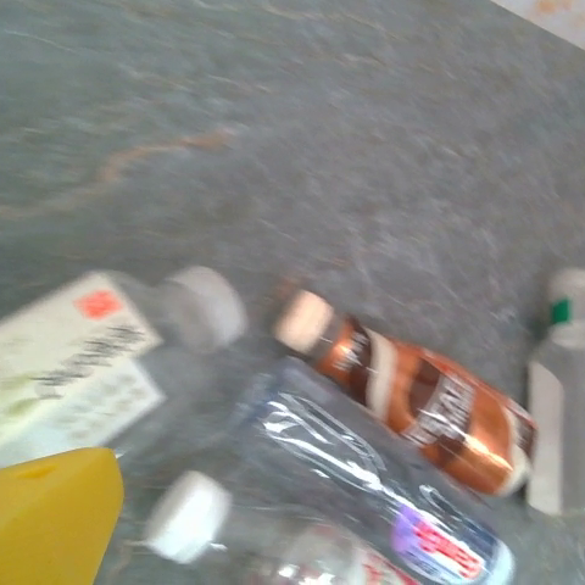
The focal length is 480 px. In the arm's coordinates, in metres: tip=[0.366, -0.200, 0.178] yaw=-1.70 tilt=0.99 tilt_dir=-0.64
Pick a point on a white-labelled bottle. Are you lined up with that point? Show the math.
White-labelled bottle: pixel (66, 358)
Where the gripper would land, going straight down: (147, 475)
Gap right in the picture ~ -0.045 m
Gap up in the picture ~ 0.038 m
Picture right, in the arm's axes = (cos(yaw), sin(yaw)) = (cos(-1.70), sin(-1.70)) = (-0.129, -0.992)
Picture up, in the arm's axes = (-sin(yaw), cos(yaw)) = (0.992, -0.129)
Move = gap right * picture right + gap up * picture up = -0.045 * (-0.129, -0.992) + 0.038 * (0.992, -0.129) = (0.044, 0.040) m
Goal = tip + move = (0.366, -0.200) + (0.044, 0.040) = (0.410, -0.160) m
Length of the move = sqrt(0.044**2 + 0.040**2) = 0.059 m
Lined up (within 0.02 m)? 0.059 >= 0.02, so no
